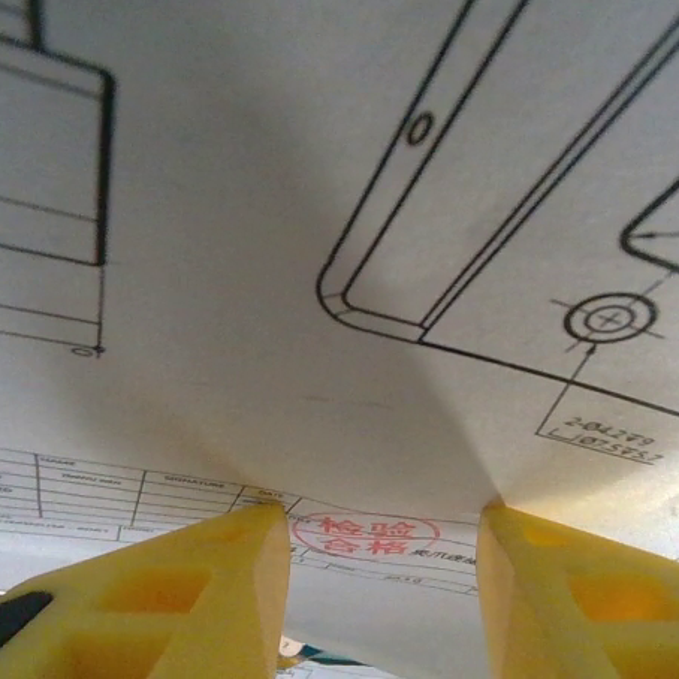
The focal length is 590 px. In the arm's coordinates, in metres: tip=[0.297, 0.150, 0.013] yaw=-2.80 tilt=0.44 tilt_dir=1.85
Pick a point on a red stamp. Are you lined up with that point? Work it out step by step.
Red stamp: at (358, 536)
Spot straight below the gripper: (385, 530)
Error right in the picture ≈ -0.004 m
Error up in the picture ≈ -0.002 m
Picture right, in the arm's axes = (cos(yaw), sin(yaw)) = (cos(-2.80), sin(-2.80)) = (-0.942, -0.335)
Picture up, in the arm's axes = (-sin(yaw), cos(yaw)) = (0.335, -0.942)
Move = error right × picture right + error up × picture up = -0.004 × (-0.942, -0.335) + (-0.002) × (0.335, -0.942) = (0.003, 0.003) m
Target = tip + move = (0.297, 0.150) + (0.003, 0.003) = (0.300, 0.153) m
Length of the move = √(0.003² + 0.003²) = 0.004 m
Lined up (within 0.02 m)? 0.004 < 0.02, so yes
